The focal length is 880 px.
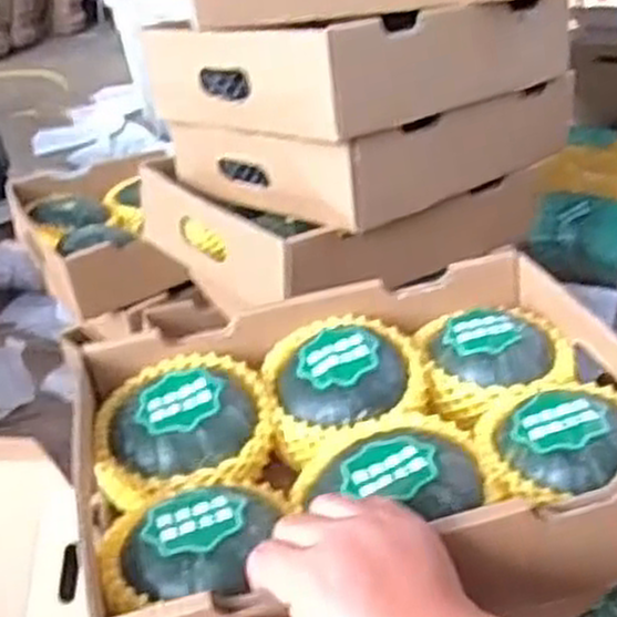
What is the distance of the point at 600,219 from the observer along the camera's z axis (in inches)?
48.68

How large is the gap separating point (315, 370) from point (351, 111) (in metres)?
0.230

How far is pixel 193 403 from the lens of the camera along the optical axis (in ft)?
1.940

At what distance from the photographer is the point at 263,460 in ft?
1.951

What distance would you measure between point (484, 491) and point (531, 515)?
5.7cm

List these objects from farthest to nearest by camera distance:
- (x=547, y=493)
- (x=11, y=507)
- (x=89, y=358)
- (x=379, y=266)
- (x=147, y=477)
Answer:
(x=11, y=507)
(x=379, y=266)
(x=89, y=358)
(x=147, y=477)
(x=547, y=493)

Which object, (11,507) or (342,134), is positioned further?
(11,507)

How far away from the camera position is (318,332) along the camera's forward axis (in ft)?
2.119

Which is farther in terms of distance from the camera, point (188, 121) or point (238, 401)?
point (188, 121)

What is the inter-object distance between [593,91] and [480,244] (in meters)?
0.460

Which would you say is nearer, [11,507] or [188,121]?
[188,121]

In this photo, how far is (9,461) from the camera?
3.527ft

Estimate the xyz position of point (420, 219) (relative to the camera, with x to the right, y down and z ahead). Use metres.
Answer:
(0.107, -0.085, 0.846)

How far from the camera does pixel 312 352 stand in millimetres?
624

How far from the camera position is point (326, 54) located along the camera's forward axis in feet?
2.246

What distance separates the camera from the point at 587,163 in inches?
51.71

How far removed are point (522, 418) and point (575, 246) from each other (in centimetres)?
77.4

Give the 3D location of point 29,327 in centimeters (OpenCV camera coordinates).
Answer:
(-51.3, 3.5, 164.8)

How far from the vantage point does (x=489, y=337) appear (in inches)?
24.62

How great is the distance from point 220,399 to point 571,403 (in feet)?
0.753

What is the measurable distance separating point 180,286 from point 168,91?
0.295 m

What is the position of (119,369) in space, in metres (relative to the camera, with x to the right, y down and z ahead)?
(-0.136, 0.044, 0.639)

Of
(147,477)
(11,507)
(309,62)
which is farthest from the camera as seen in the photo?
(11,507)
